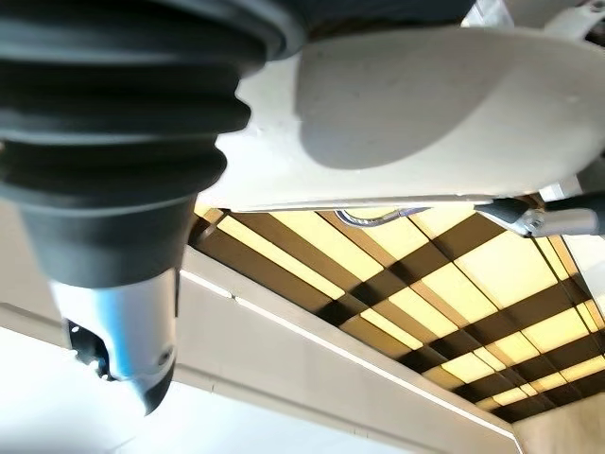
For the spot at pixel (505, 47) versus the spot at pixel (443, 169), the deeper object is the spot at pixel (443, 169).
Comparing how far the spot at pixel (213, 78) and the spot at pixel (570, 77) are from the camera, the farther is the spot at pixel (570, 77).
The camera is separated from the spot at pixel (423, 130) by 9 centimeters.
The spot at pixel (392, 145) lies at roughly 10 centimeters from the camera.
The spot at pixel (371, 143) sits 10 centimeters from the camera.
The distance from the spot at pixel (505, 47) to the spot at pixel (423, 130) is 3 centimeters.
